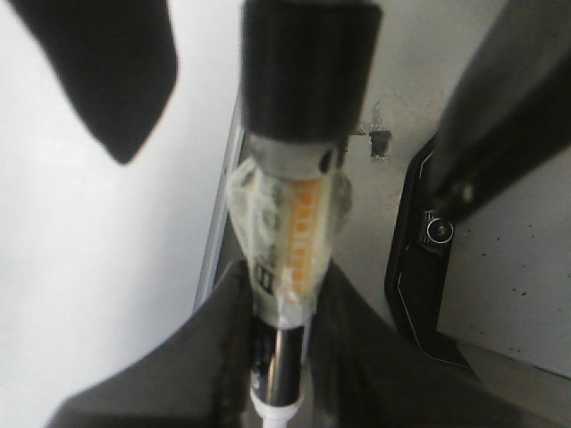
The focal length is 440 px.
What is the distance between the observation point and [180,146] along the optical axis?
14.53 inches

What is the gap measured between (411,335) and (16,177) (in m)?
0.838

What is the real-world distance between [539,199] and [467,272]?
196 mm

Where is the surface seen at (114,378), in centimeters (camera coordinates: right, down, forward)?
(-2.6, 2.5, 6.8)

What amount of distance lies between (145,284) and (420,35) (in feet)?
3.143

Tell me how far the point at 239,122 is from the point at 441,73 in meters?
0.797

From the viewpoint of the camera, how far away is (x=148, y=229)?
35.9cm

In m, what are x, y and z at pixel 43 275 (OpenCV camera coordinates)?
(-0.163, 0.041, 0.300)

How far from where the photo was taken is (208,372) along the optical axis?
70 mm

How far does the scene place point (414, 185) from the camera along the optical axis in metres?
0.971

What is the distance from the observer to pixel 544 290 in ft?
1.886

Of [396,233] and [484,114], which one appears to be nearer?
[484,114]

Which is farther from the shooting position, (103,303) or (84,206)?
(103,303)

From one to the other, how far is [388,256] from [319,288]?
0.985 metres

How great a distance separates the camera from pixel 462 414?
63 millimetres

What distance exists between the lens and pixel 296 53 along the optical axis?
0.068 m

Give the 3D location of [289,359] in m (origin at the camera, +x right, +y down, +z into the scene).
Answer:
(0.001, 0.037, 0.113)

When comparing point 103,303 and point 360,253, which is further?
point 360,253

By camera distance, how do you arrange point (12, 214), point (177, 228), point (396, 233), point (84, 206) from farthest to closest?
point (396, 233) → point (177, 228) → point (84, 206) → point (12, 214)

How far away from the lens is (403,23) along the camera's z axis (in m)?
1.061

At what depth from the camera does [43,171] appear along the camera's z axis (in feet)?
0.945

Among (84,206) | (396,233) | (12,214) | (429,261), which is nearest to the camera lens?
(12,214)

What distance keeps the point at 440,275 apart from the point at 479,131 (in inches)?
34.40
